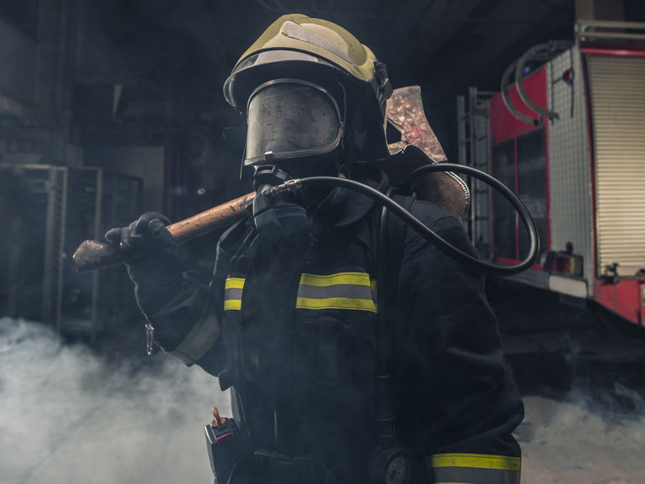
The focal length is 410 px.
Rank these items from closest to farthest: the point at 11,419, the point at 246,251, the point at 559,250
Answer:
the point at 246,251, the point at 11,419, the point at 559,250

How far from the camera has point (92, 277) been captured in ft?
19.0

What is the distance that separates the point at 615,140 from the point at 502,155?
173 centimetres

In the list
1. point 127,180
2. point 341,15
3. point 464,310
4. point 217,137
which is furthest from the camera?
point 217,137

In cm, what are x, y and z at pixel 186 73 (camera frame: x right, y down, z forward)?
(-280, -347, 841)

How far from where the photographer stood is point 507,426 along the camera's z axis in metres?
1.02

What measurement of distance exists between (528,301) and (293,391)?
28.9 feet

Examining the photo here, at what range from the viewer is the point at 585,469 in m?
2.89

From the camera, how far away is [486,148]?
6.15 meters

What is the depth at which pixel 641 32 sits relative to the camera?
7.44m

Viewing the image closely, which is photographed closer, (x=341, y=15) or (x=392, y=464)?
(x=392, y=464)

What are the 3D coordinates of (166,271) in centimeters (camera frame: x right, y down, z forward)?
(-53, 10, 139)

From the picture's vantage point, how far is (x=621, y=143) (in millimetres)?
4155

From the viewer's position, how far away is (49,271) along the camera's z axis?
5641 mm

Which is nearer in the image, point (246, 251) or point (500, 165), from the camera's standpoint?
point (246, 251)

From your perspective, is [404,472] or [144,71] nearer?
[404,472]

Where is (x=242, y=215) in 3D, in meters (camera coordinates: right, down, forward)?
(-0.28, -0.09, 1.44)

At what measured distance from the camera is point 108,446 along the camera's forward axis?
3.16 metres

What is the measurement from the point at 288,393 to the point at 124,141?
319 inches

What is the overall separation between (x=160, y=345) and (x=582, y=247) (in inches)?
165

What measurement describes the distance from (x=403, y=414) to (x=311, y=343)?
344 mm

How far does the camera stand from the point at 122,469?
288cm

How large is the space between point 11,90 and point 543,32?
989 centimetres
